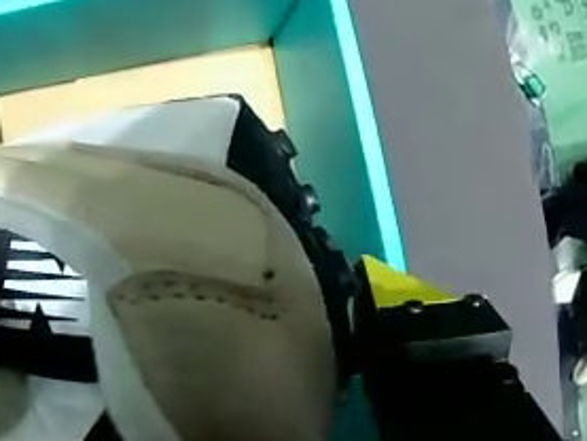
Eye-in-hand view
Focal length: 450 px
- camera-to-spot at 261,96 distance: 12 inches
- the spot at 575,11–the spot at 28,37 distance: 67 inches
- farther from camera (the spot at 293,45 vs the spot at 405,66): the spot at 405,66
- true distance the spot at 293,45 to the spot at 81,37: 5 inches
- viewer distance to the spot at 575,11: 50 inches
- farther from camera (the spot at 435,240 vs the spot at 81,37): the spot at 435,240
